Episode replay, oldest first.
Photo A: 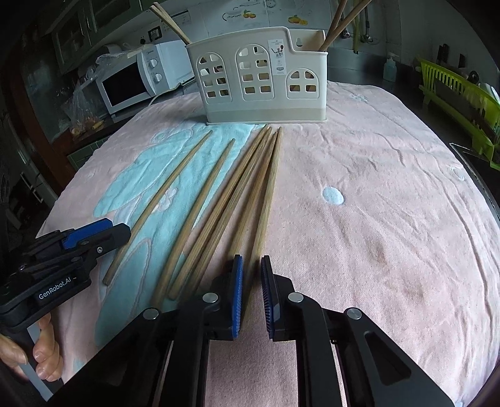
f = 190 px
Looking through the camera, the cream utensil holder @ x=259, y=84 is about 22.0 centimeters away.
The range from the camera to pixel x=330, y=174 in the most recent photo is 17.5 centimeters.
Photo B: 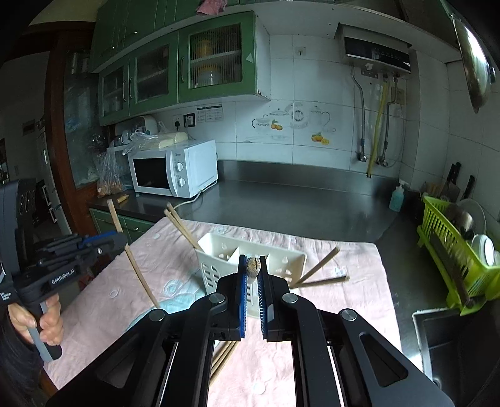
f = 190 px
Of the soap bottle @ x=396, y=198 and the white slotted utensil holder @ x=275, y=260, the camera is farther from the soap bottle.
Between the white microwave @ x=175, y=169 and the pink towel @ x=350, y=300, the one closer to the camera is the pink towel.
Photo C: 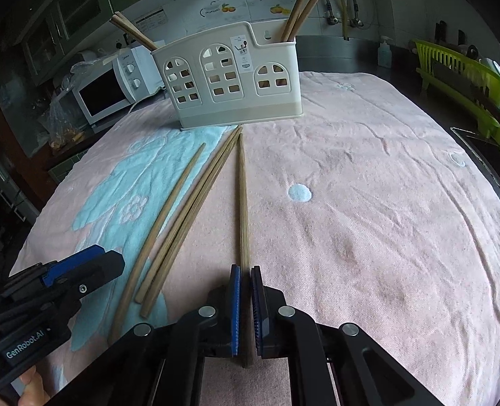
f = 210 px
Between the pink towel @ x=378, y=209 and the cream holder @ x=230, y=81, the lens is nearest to the pink towel.
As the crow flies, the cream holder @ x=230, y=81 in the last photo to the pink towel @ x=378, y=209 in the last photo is 22.9 centimeters.
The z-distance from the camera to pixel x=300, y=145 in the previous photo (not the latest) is 99.3 centimeters.
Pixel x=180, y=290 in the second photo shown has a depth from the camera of 41.8 centimeters.
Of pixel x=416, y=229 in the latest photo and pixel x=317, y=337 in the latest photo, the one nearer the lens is pixel x=317, y=337 in the latest photo.
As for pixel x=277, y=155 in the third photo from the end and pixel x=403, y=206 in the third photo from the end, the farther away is pixel x=277, y=155 in the third photo from the end.
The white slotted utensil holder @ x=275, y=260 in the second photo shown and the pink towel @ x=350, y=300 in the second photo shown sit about 22.0 centimeters from each other.
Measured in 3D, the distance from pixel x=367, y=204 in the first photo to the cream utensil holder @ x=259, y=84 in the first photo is 20.4 centimeters.
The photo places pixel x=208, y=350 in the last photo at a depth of 6.2 centimeters.
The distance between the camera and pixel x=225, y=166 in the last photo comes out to 21.6 centimeters.
